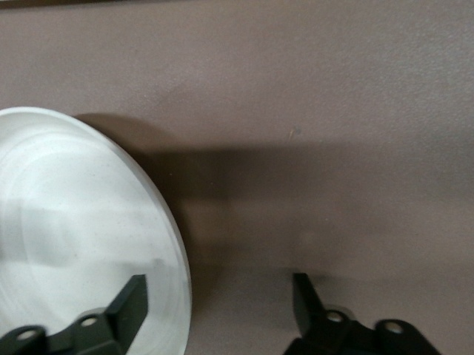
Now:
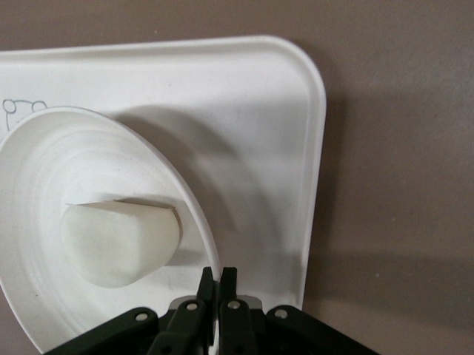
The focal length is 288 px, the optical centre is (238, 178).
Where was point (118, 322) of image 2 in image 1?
on the gripper
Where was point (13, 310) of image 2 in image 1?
out of view
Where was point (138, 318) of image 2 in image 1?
on the gripper
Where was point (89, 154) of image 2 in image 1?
out of view
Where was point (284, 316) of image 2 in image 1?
on the gripper
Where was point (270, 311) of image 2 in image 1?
on the gripper
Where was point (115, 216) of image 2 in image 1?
out of view
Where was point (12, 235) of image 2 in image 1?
out of view
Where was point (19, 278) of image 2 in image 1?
out of view
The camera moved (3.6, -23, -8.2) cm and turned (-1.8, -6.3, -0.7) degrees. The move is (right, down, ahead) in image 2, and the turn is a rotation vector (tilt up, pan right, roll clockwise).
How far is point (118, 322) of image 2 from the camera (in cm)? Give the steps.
Match in image 1: it moves with the camera, so can't triangulate
Depth by eye ≈ 10.5 cm
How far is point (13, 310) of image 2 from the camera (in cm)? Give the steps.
Match in image 1: out of view, so can't triangulate
Depth by eye ≈ 21.3 cm
